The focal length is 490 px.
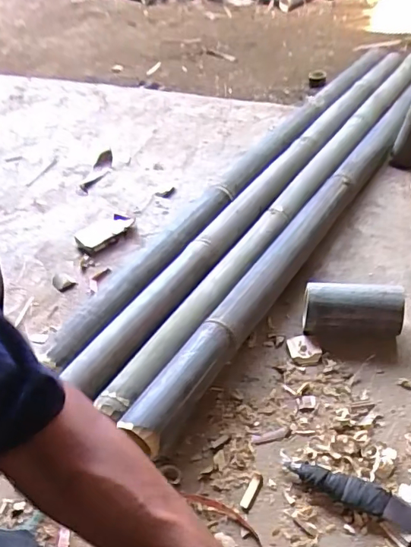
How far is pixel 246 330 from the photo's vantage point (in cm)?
69.5

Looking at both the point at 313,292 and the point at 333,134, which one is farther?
the point at 333,134

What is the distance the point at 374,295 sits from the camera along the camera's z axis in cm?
72.1

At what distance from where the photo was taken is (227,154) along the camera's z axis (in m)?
1.24

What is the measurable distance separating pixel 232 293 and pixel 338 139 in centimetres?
63.2

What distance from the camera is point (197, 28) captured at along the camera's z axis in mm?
2241

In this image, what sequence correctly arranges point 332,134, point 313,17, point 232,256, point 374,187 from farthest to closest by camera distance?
1. point 313,17
2. point 332,134
3. point 374,187
4. point 232,256

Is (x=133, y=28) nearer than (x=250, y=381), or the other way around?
(x=250, y=381)

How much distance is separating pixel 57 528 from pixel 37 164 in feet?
2.97

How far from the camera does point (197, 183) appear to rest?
3.681 ft

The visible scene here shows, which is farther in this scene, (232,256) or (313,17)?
(313,17)

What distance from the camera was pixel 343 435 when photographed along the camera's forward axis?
619 mm

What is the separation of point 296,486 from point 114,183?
0.81 metres

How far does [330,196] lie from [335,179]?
53 millimetres

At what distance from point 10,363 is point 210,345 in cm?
36.8

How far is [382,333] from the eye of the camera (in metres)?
0.71

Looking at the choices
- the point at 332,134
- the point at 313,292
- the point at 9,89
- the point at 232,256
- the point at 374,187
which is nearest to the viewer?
the point at 313,292

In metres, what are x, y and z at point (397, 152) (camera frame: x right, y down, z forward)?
(0.423, -0.259, 1.126)

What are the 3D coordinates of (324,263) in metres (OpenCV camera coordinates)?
(0.215, -0.014, 0.899)

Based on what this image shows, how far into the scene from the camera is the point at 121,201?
43.33 inches

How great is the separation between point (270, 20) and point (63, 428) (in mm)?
2354

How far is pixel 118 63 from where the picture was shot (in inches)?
85.79

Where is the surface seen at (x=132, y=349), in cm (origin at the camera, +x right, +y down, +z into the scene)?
(-10.3, 10.9, 68.0)
